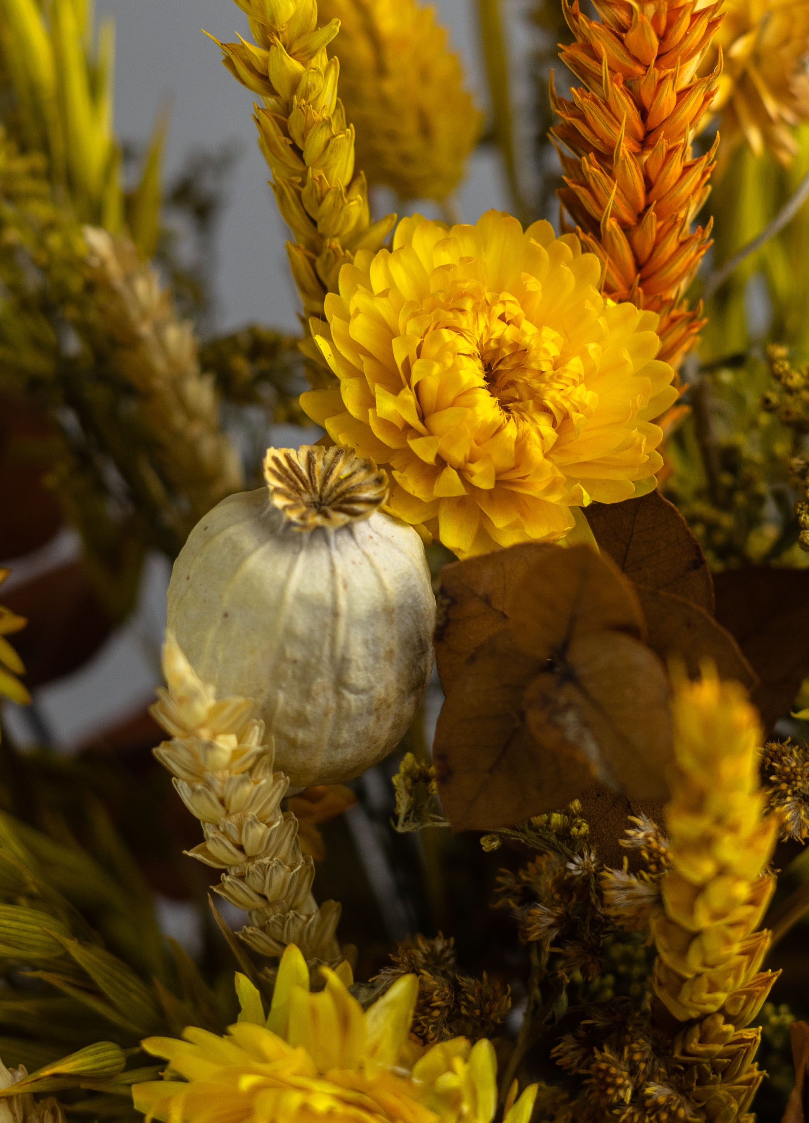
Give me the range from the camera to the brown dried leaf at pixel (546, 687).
~15.0 cm
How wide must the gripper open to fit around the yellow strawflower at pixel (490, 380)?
~5.0 cm
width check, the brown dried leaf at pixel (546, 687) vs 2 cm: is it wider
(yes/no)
Yes
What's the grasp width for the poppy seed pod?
~3.3 cm
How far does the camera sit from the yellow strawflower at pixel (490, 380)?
~17.7 cm
